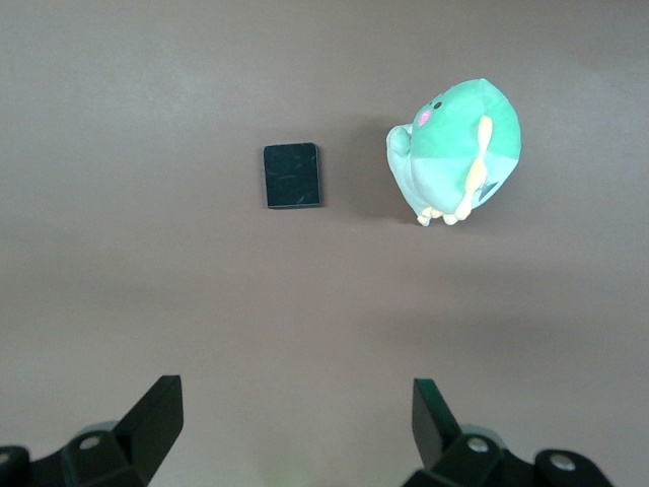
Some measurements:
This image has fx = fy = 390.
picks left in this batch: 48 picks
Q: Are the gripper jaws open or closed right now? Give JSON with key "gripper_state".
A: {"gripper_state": "open"}
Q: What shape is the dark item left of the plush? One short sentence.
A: It's a rectangular block with slightly rounded corners.
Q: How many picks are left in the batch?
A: 48 picks
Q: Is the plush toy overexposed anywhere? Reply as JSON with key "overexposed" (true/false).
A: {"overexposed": true}
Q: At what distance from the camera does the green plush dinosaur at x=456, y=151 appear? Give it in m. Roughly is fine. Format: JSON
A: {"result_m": 0.35}
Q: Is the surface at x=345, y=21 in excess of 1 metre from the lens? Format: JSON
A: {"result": false}
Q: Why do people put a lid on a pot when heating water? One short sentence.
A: The lid traps heat and steam, so the water boils sooner.
